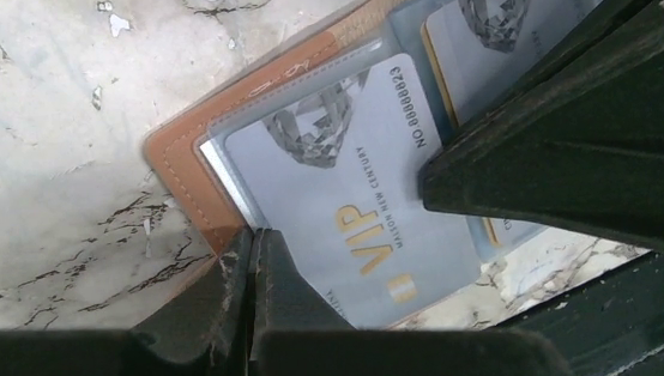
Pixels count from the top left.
The spot at x=64, y=224 and the pale VIP credit card at x=356, y=206 are 3.2 inches apart.
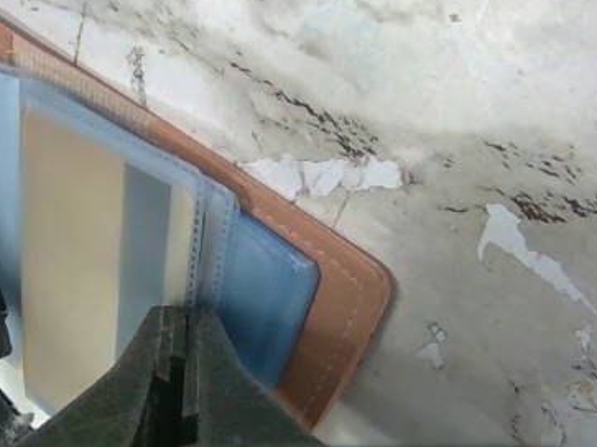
The table at x=584, y=78 and the spot at x=329, y=225 are 1.9 inches apart.
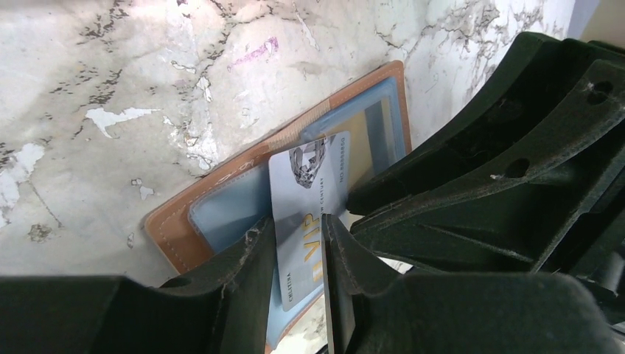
The spot at x=414, y=19 and the silver-grey VIP credit card at x=309, y=185 are 5.0 inches apart.
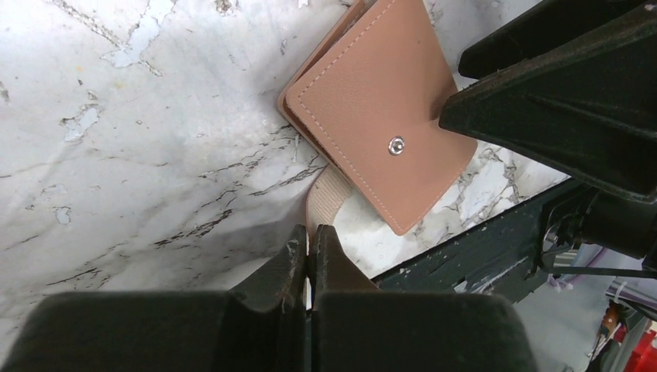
The tan credit card at x=329, y=198 and the spot at x=347, y=113 are 1.9 inches apart.
